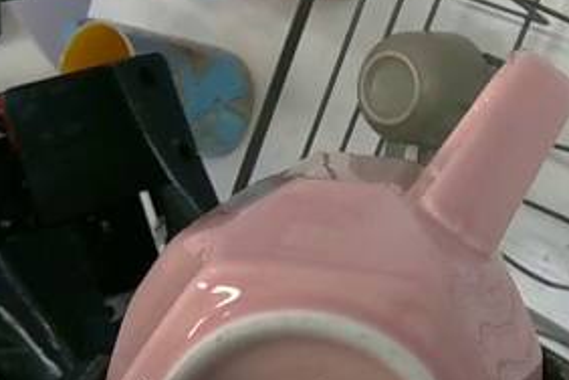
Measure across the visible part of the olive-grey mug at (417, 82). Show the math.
Real size ~ 7.0 cm
Edges: (380, 135), (453, 33)
Apparent size = sqrt((453 - 380)**2 + (135 - 33)**2) = 125 px
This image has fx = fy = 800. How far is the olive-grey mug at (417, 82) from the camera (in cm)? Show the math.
Depth = focal length * real size / apparent size = 800 * 7.0 / 125 = 44.8 cm
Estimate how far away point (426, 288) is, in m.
0.11
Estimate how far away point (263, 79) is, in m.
0.58
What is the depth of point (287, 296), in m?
0.10
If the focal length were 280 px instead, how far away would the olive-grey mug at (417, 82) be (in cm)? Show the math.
Depth = focal length * real size / apparent size = 280 * 7.0 / 125 = 15.7 cm
